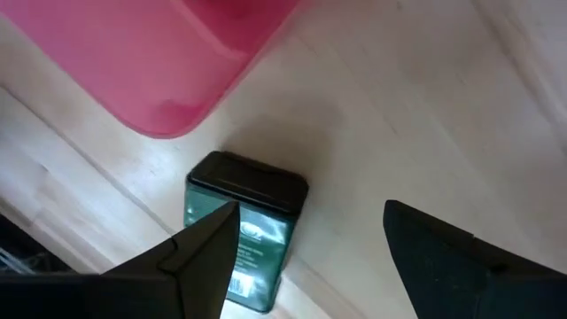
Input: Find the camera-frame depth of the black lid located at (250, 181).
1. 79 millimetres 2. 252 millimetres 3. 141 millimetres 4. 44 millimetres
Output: 3. 141 millimetres
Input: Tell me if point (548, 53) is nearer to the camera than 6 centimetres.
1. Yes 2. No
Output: 2. No
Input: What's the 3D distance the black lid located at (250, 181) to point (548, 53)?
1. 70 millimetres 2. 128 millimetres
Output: 2. 128 millimetres
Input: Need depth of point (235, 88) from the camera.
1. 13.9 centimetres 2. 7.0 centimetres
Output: 1. 13.9 centimetres
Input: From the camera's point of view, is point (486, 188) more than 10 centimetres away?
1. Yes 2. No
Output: 1. Yes
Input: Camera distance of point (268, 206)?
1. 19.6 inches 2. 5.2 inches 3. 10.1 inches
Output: 2. 5.2 inches
